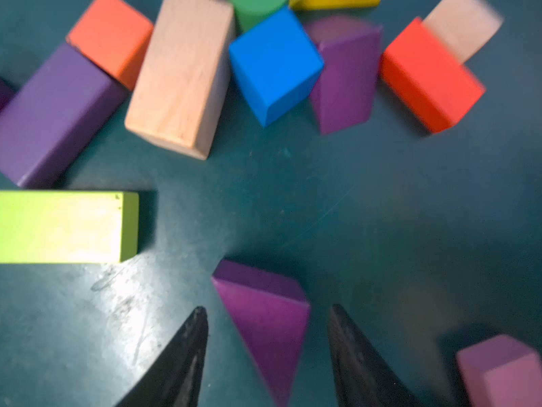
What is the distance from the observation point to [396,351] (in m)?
0.126

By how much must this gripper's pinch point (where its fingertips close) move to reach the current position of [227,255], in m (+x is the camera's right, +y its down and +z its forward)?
(-0.020, -0.021, 0.022)

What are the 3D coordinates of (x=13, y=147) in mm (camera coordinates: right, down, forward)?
(-119, -24, 99)

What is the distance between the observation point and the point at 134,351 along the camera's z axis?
0.377ft

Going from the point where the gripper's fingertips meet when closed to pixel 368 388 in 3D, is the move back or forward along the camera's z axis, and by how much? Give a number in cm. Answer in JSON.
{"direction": "back", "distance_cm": 3.0}

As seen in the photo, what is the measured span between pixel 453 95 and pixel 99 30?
17.7 cm

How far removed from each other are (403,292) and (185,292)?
0.379ft

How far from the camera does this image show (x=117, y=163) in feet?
0.381

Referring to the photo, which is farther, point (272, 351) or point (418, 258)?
point (418, 258)

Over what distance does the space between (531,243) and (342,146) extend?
0.117 m

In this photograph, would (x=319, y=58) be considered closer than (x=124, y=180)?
Yes

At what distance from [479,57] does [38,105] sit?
9.28 inches

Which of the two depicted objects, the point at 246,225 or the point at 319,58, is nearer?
the point at 319,58

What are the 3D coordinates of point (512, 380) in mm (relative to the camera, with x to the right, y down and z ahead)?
(112, 77, 115)

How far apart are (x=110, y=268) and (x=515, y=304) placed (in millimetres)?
217

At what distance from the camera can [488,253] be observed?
0.431 ft

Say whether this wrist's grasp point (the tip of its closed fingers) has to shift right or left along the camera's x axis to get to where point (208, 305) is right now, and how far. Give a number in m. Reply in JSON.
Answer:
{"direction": "left", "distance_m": 0.029}

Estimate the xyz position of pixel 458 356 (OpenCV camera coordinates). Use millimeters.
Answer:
(97, 74, 126)

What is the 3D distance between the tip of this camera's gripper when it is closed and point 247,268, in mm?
25

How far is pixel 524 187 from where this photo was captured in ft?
0.439

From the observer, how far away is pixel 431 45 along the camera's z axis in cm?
11.5

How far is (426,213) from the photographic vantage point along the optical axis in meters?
0.129

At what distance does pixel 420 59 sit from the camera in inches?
4.52

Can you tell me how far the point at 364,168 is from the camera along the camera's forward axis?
0.127 meters

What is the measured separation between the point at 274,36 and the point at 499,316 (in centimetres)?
17.8
